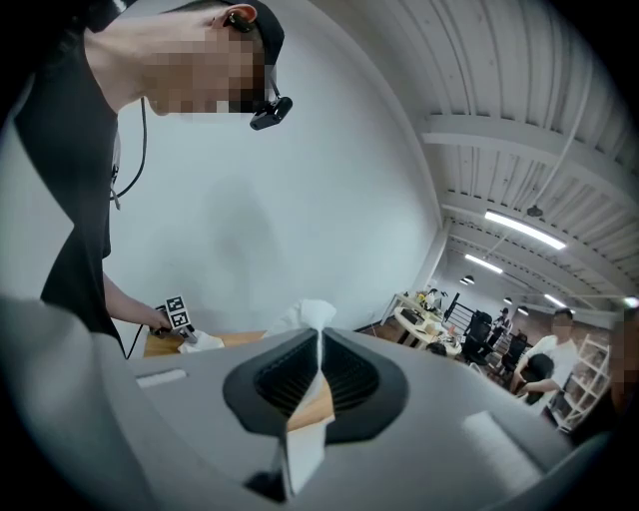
- viewer distance to the spot at 346,225: 121 centimeters
- 3D dist the spot at 222,281 to the spot at 346,225: 98 centimeters
- the spot at 222,281 camera range: 77 centimeters
- the spot at 354,280 ↔ the spot at 262,180 distance: 133 centimeters
- camera range to the spot at 441,151: 147 centimeters
